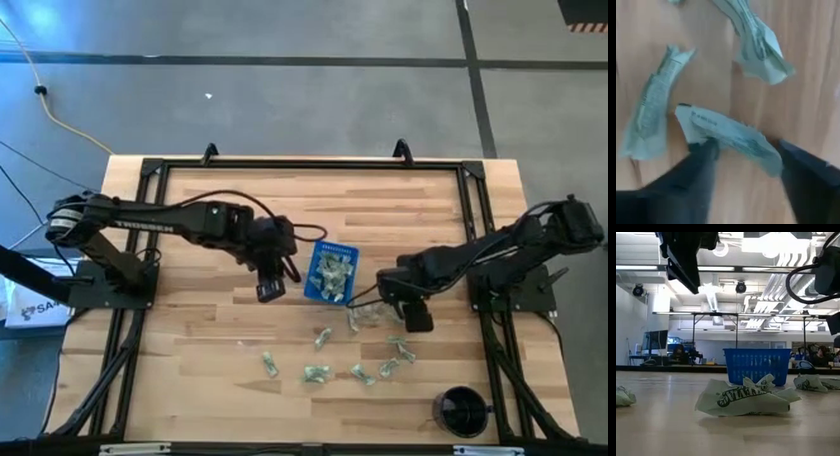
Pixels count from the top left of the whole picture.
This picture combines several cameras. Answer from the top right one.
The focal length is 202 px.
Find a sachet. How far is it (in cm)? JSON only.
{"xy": [713, 124], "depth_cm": 9.3}
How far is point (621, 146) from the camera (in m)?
0.104
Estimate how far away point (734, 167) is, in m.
0.105
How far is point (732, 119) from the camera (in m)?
0.098
